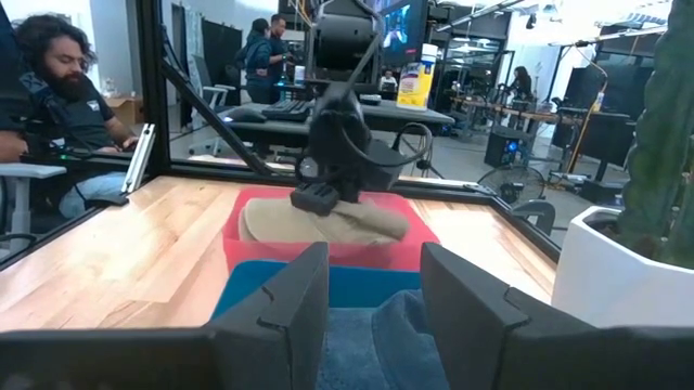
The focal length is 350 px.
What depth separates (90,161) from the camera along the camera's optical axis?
81.2 cm

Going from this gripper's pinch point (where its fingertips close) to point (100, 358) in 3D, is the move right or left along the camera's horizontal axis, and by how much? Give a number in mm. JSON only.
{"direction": "left", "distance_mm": 35}

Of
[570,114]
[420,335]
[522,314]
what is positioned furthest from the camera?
[570,114]

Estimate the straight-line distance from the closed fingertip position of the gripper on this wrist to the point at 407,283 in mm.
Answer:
255

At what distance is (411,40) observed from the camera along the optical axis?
108.0 centimetres

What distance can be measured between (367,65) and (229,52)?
405.5cm

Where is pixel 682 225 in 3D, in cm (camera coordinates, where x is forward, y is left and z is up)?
(29.6, -28.7, -2.5)

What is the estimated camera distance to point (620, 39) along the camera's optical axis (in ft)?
13.275

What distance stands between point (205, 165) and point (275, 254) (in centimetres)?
51.3

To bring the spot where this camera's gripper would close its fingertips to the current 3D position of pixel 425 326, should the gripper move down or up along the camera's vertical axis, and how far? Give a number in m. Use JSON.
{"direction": "down", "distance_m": 0.076}

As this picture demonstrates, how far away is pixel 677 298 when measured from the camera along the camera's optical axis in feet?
0.868

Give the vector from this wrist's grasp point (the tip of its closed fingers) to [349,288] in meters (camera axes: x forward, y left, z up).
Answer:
(0.235, 0.006, -0.072)

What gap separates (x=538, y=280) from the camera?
50.1 centimetres

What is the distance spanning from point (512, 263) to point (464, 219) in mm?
171

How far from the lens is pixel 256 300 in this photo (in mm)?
67

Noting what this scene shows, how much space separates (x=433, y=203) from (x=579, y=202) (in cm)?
324.7

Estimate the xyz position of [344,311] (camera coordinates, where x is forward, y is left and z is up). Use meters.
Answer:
(0.292, 0.000, -0.095)

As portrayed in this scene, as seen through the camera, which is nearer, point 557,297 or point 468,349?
point 468,349

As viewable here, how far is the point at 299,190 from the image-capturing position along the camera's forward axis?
0.435m

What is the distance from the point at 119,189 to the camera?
26.97 inches

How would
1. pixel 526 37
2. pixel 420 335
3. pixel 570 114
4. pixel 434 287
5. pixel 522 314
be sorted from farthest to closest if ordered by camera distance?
pixel 526 37 → pixel 570 114 → pixel 420 335 → pixel 434 287 → pixel 522 314

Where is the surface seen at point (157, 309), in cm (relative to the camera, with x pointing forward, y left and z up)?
(36.4, 19.5, -11.8)

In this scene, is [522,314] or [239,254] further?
[239,254]

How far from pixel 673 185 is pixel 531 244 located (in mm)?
332

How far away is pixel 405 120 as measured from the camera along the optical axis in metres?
1.076

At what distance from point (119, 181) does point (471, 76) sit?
15.198 feet

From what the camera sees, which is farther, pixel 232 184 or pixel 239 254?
pixel 232 184
